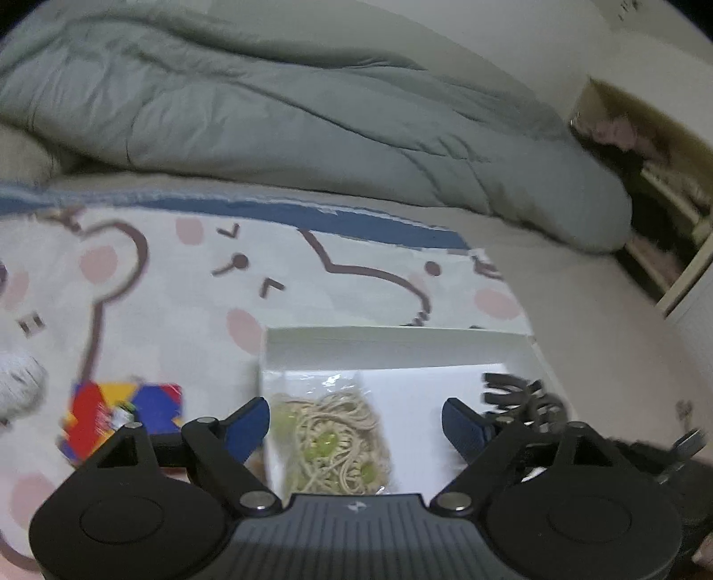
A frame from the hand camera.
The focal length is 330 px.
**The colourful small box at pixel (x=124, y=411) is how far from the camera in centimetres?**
Approx. 18.1 cm

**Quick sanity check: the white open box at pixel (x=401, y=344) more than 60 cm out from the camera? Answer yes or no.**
No

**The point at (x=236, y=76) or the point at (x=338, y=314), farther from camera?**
The point at (x=236, y=76)

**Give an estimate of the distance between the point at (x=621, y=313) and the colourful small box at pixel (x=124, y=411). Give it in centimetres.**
Approx. 95.1 cm

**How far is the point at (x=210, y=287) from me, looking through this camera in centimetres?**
Approx. 28.6 cm

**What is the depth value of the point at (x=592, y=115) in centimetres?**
Approx. 95.6 cm

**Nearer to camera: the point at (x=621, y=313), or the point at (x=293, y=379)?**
The point at (x=293, y=379)

